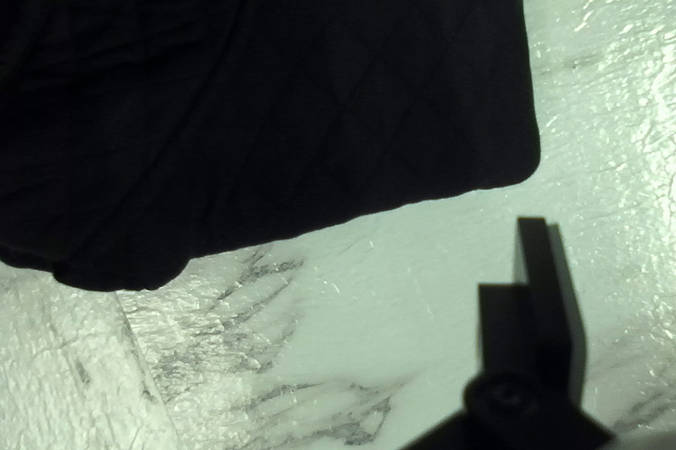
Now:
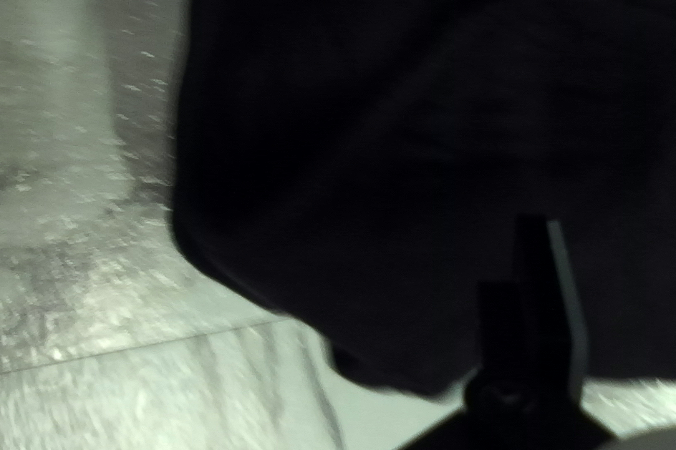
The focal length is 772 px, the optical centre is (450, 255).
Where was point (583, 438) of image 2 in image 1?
on the gripper
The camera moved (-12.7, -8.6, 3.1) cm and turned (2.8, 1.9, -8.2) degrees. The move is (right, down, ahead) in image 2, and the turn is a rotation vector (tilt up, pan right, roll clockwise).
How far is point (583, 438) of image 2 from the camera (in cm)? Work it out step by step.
Same point in image 1: it moves with the camera, so can't triangulate
Depth ≈ 9.4 cm
